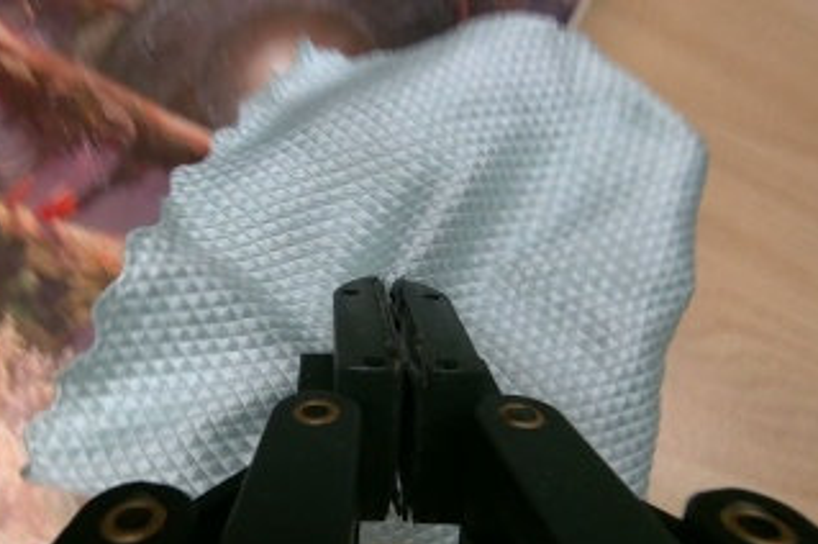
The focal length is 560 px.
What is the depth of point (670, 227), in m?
0.105
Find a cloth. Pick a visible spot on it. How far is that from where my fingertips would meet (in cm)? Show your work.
Where the fingertips would meet: pixel (384, 340), depth: about 11.2 cm
Cloth: pixel (467, 162), depth: about 10.4 cm
Forward = object depth - fingertip depth = 10.4 - 11.2 = -0.8 cm
Right of the fingertips: about 1.5 cm
Down from the fingertips: about -3.4 cm
Straight-line distance = sqrt(forward^2 + right^2 + down^2) = sqrt((-0.8)^2 + 1.5^2 + (-3.4)^2) = 3.8 cm
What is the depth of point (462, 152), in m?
0.104
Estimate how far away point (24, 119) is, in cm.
15.0
